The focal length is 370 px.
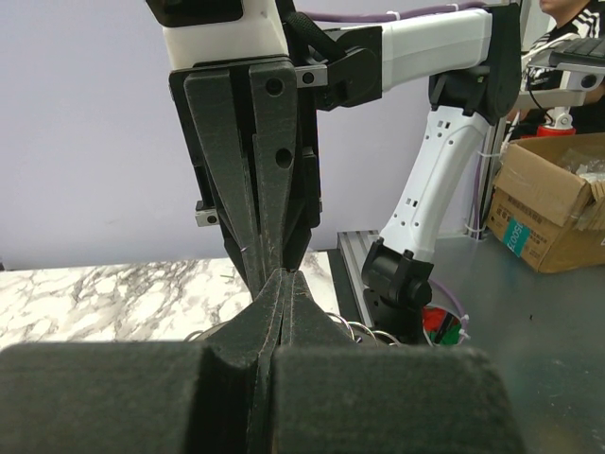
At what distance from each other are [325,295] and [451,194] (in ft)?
0.933

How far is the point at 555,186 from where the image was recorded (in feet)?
1.990

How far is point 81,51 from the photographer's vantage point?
0.623 metres

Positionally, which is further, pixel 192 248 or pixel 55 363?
pixel 192 248

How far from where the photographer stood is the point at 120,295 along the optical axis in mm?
675

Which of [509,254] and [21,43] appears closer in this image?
[21,43]

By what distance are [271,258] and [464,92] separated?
1.220 feet

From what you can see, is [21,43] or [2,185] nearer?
[21,43]

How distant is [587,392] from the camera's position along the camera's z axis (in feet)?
1.516

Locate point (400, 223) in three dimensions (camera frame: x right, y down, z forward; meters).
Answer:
(0.126, -0.010, 0.488)

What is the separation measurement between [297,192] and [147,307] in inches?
21.11

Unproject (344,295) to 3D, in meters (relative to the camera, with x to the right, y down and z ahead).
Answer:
(0.070, 0.113, 0.657)

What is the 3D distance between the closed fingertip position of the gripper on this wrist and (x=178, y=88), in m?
0.103

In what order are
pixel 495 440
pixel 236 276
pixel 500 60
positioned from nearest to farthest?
pixel 495 440, pixel 500 60, pixel 236 276

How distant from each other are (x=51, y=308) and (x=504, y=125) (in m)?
0.896

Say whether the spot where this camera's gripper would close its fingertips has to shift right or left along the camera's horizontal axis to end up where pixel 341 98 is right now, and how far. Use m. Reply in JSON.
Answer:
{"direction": "right", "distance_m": 0.034}

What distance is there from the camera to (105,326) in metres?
0.602

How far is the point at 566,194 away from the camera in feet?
1.929

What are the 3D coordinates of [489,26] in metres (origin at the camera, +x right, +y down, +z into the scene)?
(0.194, -0.216, 0.386)

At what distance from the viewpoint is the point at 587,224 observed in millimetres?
609

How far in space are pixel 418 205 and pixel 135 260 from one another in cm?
64.1

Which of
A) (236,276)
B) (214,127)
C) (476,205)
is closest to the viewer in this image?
(214,127)

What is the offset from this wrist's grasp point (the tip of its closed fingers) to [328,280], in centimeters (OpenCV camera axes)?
(5.0, 7.3, 54.6)

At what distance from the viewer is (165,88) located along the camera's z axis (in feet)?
2.168

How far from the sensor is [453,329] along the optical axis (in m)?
0.564

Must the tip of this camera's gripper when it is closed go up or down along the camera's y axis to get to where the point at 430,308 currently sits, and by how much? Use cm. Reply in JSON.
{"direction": "down", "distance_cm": 10.9}

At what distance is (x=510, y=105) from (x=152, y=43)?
1.852 feet
